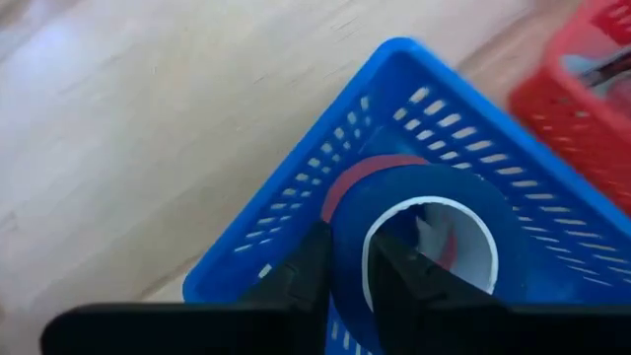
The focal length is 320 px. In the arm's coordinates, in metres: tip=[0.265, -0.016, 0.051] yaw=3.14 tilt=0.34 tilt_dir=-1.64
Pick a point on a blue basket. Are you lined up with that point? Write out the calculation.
Blue basket: at (295, 213)
Going straight down, the gripper lands at: (347, 236)
Gap right in the image ≈ -0.021 m
Gap up in the image ≈ 0.002 m
Image right, in the arm's axes = (cos(yaw), sin(yaw)) = (cos(3.14), sin(3.14)) = (-1.000, 0.002)
Image up, in the arm's axes = (-sin(yaw), cos(yaw)) = (-0.002, -1.000)
Move = gap right × image right + gap up × image up = -0.021 × (-1.000, 0.002) + 0.002 × (-0.002, -1.000) = (0.021, -0.002) m
Target = tip + move = (0.265, -0.016) + (0.021, -0.002) = (0.286, -0.018) m
Distance to move = √(0.021² + (-0.002)²) = 0.021 m
Lined up (within 0.02 m)? 0.021 ≥ 0.02, so no
